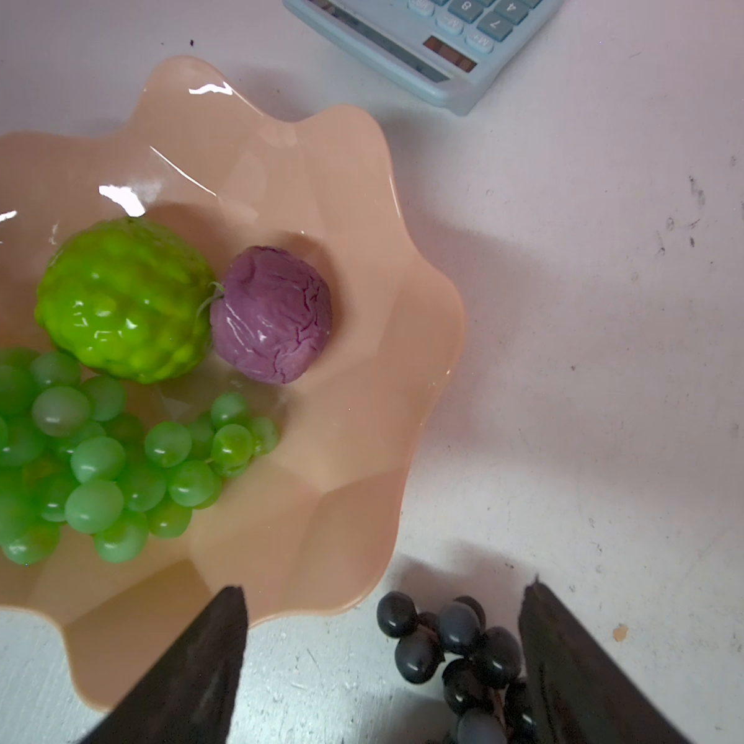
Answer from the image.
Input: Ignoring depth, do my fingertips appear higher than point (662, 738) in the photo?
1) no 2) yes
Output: 2
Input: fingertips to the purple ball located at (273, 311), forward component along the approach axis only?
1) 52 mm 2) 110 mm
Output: 2
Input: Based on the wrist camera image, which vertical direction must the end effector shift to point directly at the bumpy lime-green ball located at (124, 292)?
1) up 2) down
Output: 1
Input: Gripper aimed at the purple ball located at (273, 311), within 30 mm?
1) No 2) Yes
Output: 1
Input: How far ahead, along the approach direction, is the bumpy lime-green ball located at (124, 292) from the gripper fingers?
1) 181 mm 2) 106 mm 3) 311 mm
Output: 2
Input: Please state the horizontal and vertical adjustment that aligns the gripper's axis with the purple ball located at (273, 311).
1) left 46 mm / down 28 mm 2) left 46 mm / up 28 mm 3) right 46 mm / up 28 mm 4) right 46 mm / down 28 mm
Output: 2
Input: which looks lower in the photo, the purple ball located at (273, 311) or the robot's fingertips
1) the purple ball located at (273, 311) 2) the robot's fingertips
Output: 2
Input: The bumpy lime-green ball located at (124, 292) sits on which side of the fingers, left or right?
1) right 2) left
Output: 2
